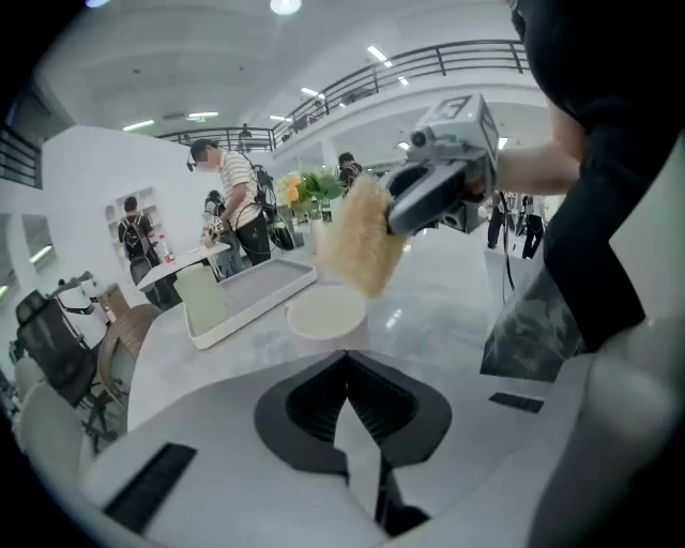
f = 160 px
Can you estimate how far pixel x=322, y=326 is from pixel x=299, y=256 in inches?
Roughly 19.9 in
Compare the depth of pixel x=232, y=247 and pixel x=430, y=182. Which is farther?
Pixel x=232, y=247
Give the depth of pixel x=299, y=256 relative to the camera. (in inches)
Roughly 23.9 in
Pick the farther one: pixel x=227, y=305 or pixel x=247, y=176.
Pixel x=247, y=176
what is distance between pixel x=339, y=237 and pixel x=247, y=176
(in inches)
Roughly 51.1 in
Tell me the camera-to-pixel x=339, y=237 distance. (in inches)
Roughly 4.9 in
